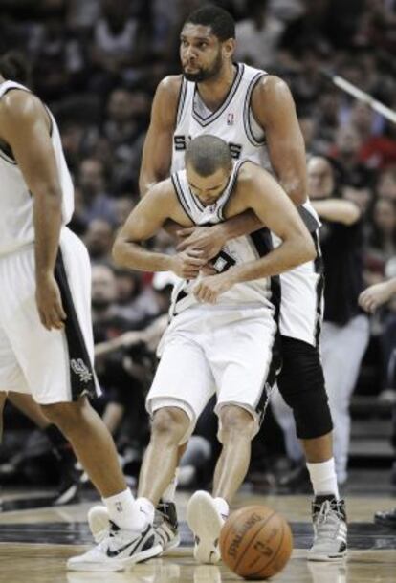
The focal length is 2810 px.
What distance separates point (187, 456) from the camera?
19578mm

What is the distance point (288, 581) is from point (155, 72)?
1937cm

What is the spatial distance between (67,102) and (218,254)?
1769cm

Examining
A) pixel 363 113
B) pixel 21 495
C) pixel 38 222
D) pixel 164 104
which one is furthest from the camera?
pixel 363 113

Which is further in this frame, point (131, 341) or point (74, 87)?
point (74, 87)

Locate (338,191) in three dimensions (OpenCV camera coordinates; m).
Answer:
(0.89, -0.64, 17.87)

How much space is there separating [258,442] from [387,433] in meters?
1.87

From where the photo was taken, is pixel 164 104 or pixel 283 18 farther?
pixel 283 18

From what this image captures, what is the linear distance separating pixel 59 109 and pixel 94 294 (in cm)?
780

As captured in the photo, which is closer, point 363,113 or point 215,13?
point 215,13

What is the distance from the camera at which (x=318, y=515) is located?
466 inches

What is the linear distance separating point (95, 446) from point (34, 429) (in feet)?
36.4

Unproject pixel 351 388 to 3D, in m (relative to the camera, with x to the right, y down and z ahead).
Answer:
(1.05, 0.66, 19.19)

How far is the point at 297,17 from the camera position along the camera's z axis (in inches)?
1163

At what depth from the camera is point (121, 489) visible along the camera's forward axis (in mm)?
10672

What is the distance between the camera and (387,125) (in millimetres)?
27203

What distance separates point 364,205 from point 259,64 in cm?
537

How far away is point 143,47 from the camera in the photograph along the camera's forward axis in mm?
30531

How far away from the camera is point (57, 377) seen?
10.2 meters

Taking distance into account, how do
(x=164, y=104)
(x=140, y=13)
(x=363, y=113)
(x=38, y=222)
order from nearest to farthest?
(x=38, y=222), (x=164, y=104), (x=363, y=113), (x=140, y=13)

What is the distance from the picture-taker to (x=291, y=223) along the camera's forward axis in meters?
11.2

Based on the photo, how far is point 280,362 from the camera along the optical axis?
1173cm

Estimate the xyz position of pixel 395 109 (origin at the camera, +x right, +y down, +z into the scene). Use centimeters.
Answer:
(183, -169, 2600)
